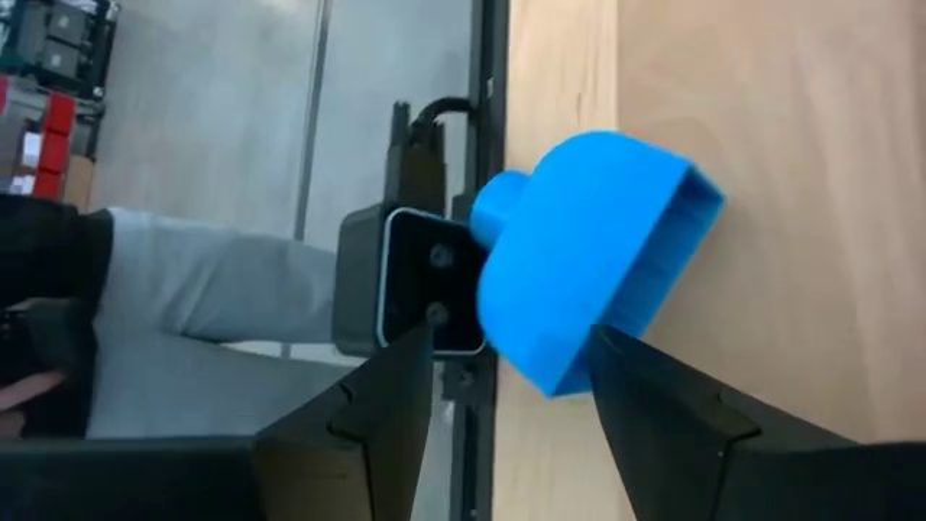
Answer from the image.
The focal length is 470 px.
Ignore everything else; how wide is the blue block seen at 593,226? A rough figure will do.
My estimate is 6 cm.
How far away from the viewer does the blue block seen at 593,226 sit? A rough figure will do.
It's about 11 cm away.
